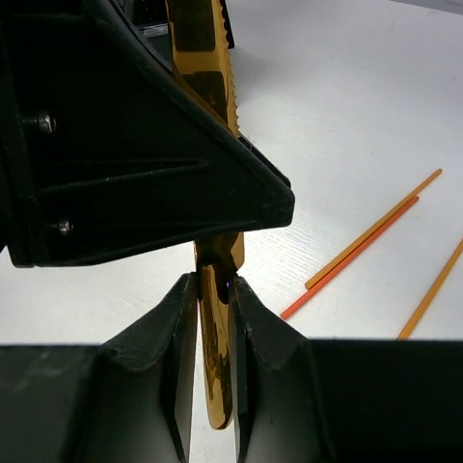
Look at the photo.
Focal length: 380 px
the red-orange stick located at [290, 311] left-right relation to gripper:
right
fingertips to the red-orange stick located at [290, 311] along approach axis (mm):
104
